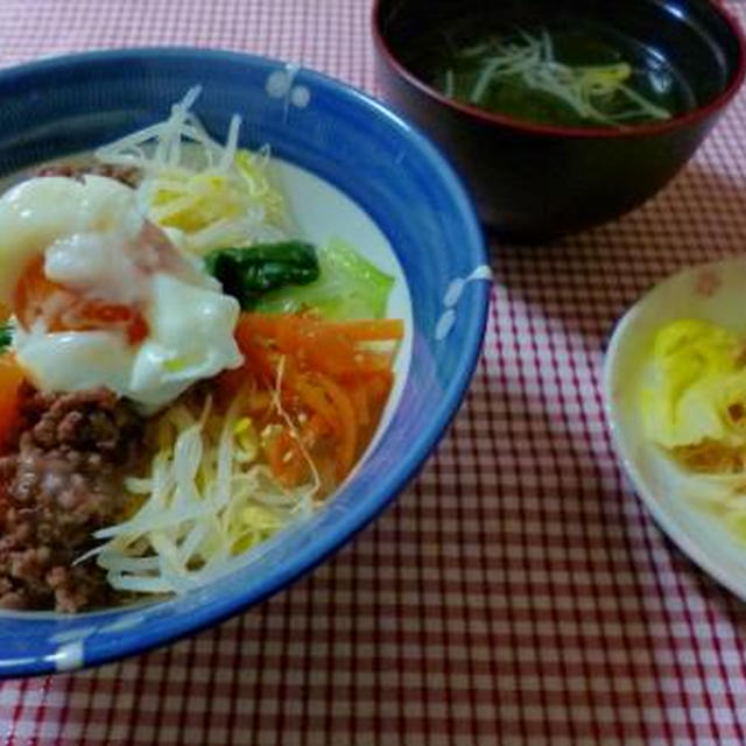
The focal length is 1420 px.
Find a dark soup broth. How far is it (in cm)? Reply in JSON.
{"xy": [554, 74], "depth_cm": 53.0}
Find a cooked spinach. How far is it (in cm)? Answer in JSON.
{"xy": [262, 268], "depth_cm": 44.4}
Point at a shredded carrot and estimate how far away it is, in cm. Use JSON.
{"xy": [317, 386], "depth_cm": 41.1}
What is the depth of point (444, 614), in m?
0.408
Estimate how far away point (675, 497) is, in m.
0.431
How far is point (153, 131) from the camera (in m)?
0.460
